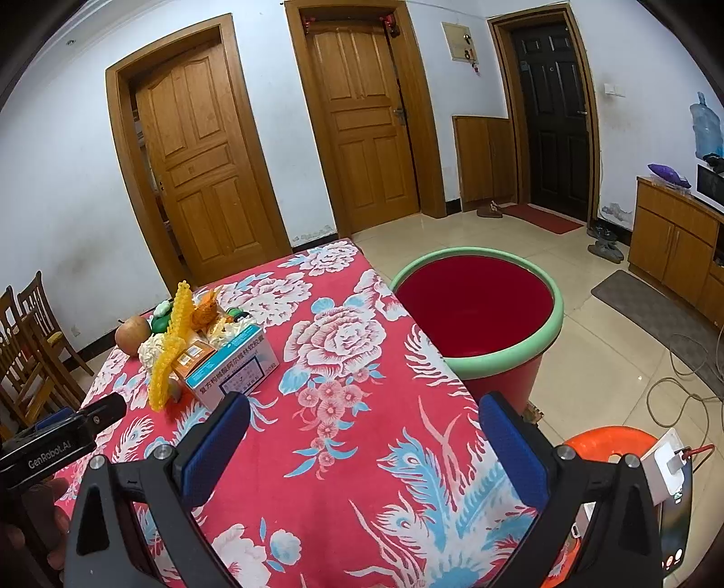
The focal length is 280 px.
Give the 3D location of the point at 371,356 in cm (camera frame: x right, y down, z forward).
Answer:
(0.8, 4.0, 26.5)

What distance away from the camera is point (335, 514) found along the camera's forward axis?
14.7 cm

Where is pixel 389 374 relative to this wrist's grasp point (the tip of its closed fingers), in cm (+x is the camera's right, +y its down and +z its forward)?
(2.2, 1.7, 11.2)

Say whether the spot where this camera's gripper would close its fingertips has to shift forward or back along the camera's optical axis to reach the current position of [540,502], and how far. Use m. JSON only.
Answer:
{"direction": "back", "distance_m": 0.076}

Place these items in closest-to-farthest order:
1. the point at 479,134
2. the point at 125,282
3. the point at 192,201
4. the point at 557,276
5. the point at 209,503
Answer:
the point at 209,503
the point at 557,276
the point at 125,282
the point at 192,201
the point at 479,134

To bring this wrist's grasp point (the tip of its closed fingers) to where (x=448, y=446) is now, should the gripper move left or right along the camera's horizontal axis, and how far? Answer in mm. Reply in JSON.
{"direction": "right", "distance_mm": 59}

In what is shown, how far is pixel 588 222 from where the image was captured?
1.645 metres

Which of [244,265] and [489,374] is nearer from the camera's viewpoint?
[489,374]

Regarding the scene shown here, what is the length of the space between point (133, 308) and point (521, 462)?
2.369m

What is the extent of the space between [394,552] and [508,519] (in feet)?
0.238

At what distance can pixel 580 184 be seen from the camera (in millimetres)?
1663

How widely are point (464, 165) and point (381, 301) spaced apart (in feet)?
7.568

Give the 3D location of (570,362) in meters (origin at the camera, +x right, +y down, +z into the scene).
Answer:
(0.747, 0.175, 0.785)

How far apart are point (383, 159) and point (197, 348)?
229.0 cm

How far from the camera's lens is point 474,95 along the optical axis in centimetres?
172.2

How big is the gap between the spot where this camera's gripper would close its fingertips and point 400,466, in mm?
82

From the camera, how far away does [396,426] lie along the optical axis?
7.74 inches

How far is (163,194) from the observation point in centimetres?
159.6

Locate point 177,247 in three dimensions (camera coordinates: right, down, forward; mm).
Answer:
(-1563, -565, 1903)

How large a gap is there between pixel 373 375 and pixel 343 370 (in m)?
0.031

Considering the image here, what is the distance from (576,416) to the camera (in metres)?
0.622

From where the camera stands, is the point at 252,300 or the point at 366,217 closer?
the point at 252,300

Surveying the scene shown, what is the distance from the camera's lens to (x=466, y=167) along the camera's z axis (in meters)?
2.063

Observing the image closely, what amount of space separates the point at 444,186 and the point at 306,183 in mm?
1172

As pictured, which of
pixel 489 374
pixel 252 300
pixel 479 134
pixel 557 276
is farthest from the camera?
pixel 479 134

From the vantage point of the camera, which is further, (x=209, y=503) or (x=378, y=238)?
(x=378, y=238)

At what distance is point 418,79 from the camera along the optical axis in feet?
5.080
